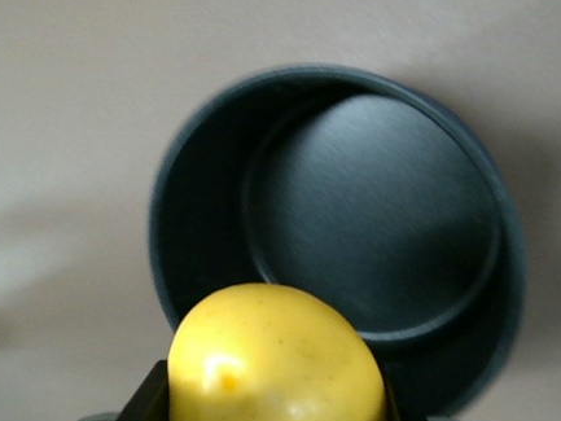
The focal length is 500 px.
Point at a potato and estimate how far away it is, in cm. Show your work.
Pixel: (277, 399)
Endpoints: (170, 398), (386, 398)
Size in pixels = 386 − 170 = 216 px
Real size ≈ 6.0 cm
Distance = focal length × real size ÷ size in pixels = 500 × 6.0 ÷ 216 = 13.9 cm
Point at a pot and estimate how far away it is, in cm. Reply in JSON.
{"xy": [373, 228], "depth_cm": 28.0}
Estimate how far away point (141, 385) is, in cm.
13.8
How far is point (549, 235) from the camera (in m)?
0.26
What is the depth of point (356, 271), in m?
0.29
